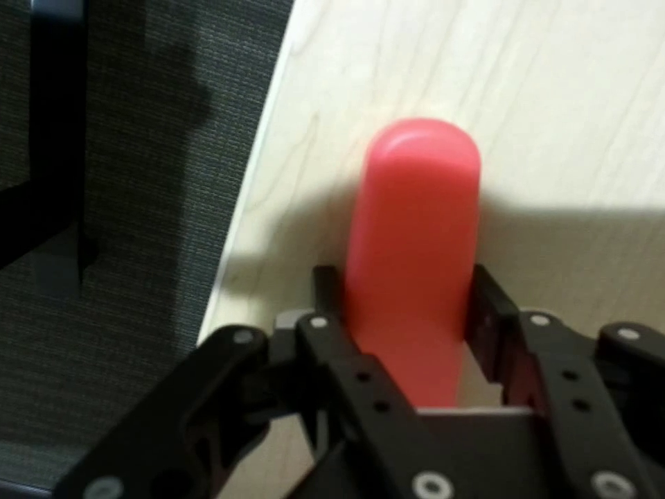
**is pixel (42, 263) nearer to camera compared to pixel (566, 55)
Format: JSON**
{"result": false}

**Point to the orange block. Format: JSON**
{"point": [415, 257]}

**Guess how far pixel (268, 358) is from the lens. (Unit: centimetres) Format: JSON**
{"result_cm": 11.8}

